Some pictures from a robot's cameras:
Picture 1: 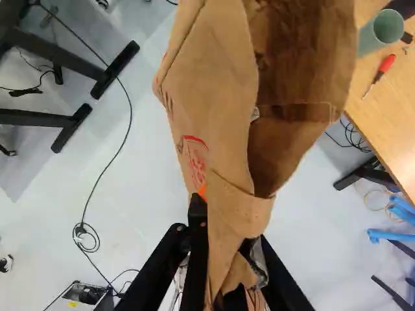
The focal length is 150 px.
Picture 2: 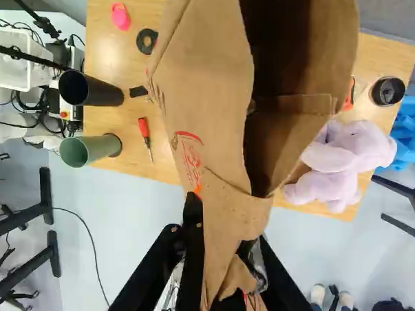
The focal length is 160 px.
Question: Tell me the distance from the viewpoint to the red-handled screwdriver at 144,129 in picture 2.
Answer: 58 centimetres

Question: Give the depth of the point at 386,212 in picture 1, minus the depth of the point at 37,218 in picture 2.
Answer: -36 centimetres

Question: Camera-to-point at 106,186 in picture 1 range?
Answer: 146 centimetres

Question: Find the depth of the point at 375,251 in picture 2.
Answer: 136 centimetres

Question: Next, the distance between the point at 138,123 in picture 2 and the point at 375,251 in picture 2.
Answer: 213 centimetres

